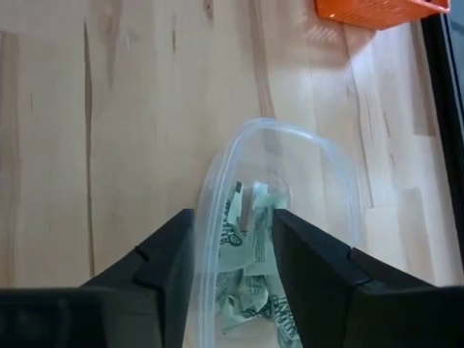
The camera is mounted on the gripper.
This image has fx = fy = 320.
1. Is the orange slotted plastic basket located at (379, 14) left or right of the gripper, and by how much?
Right by 13.5cm.
2. After going 9cm forward, am I still short of the orange slotted plastic basket located at (379, 14)? (yes/no)
Yes.
